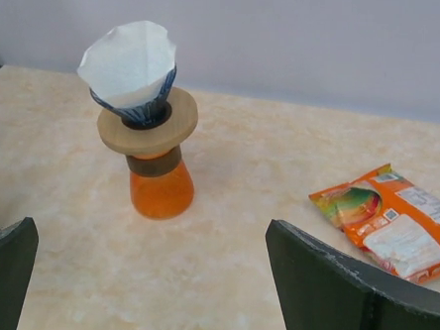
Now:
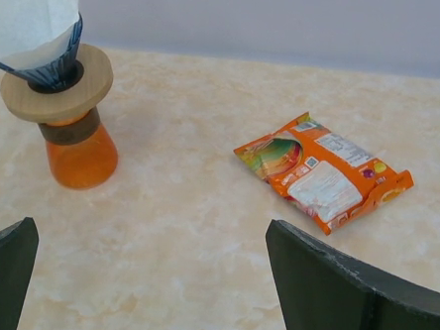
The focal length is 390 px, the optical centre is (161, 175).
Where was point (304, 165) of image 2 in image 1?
[383, 216]
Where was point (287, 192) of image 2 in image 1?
[363, 243]
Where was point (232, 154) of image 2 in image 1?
[307, 199]
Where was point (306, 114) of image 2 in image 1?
[388, 165]
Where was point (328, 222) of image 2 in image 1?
[406, 278]
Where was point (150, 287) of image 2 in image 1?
[215, 321]
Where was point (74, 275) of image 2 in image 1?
[144, 299]
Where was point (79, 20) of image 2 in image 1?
[174, 68]
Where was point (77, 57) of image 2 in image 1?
[167, 99]
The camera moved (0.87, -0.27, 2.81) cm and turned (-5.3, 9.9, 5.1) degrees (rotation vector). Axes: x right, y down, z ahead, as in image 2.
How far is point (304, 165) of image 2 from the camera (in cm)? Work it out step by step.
Match in image 1: (383, 216)
Lens distortion: small
Without the rotation = (383, 216) rotated by (5.3, -9.9, -5.1) degrees = (301, 163)
Parallax in x = 301 - 304 = -3 px, too small to triangulate
Depth: about 44.7 cm
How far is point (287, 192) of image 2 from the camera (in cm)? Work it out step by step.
Match in image 1: (363, 243)
Lens distortion: small
Without the rotation = (363, 243) rotated by (5.3, -9.9, -5.1) degrees = (286, 189)
Parallax in y = 189 - 192 = -3 px, too small to triangulate
Depth: about 43.5 cm
